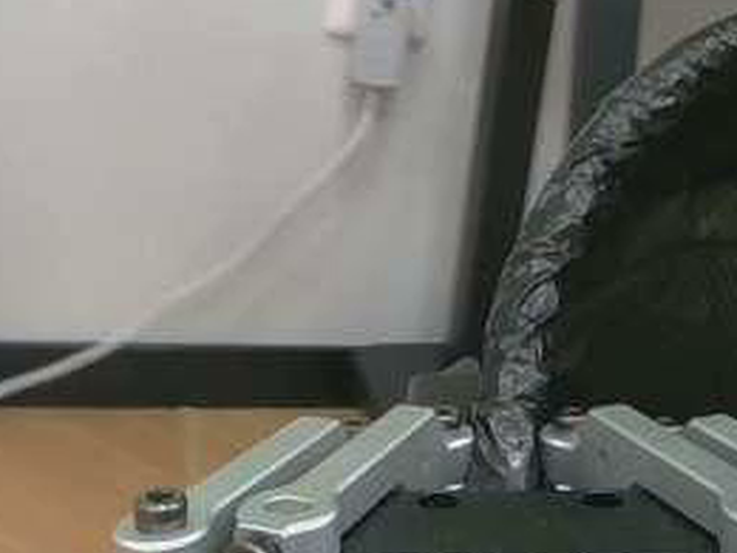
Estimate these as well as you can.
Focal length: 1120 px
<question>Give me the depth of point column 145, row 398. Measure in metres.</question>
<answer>1.034 m.</answer>
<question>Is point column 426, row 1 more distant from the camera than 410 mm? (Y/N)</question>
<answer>Y.</answer>
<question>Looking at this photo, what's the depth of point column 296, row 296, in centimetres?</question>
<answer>103.1 cm.</answer>
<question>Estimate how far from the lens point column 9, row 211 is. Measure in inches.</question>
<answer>37.7 in.</answer>
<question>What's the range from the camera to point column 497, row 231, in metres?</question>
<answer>0.878 m.</answer>
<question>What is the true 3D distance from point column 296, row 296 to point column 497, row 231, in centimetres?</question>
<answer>23.2 cm.</answer>
